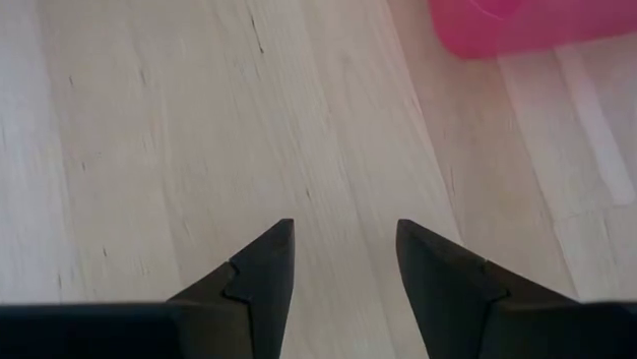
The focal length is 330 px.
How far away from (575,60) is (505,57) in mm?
37

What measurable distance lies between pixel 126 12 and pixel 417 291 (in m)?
0.20

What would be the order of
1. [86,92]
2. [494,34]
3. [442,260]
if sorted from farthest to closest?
1. [86,92]
2. [494,34]
3. [442,260]

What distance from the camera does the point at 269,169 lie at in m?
0.17

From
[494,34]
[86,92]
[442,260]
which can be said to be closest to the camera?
[442,260]

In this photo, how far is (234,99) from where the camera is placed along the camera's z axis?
17.1cm

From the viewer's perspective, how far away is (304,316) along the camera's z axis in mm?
157

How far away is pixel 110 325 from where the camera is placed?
1.35 inches

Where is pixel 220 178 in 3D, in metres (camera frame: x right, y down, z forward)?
(-0.049, -0.001, 0.166)

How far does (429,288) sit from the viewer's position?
0.272 feet

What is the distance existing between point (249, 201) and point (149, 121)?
2.64 inches

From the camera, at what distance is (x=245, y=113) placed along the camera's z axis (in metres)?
0.17

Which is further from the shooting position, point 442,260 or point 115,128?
point 115,128

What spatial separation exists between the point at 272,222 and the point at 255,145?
3.9 centimetres

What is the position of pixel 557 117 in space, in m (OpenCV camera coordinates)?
(0.124, -0.032, 0.170)

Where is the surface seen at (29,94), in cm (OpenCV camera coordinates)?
(-15.2, -4.5, 17.1)

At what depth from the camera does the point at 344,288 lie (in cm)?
15.9

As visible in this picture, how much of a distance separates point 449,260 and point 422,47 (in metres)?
0.14

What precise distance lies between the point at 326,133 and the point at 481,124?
0.08 meters

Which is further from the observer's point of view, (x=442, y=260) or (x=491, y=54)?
(x=491, y=54)

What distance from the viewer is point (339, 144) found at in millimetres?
168

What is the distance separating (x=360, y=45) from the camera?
175mm
